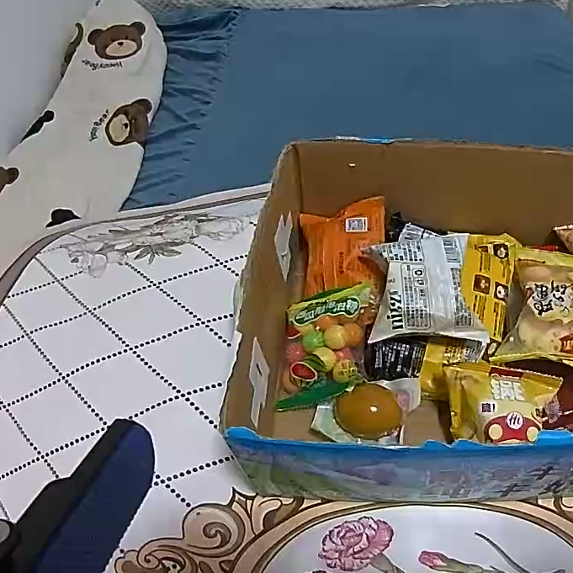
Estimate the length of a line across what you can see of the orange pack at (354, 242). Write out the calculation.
Physical size ≈ 6.3 cm
Edge pixels: (305, 255), (384, 236)
Size in pixels = √((384 - 305)² + (255 - 236)²) = 81 px
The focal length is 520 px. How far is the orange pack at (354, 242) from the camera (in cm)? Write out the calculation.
Distance = focal length × physical size / size in pixels = 520 × 6.3 / 81 = 40.4 cm
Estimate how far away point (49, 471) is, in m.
0.301
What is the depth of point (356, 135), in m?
1.064
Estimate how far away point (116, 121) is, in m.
1.088
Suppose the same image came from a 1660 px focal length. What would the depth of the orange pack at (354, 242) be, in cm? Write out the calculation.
Distance = focal length × physical size / size in pixels = 1660 × 6.3 / 81 = 129.1 cm
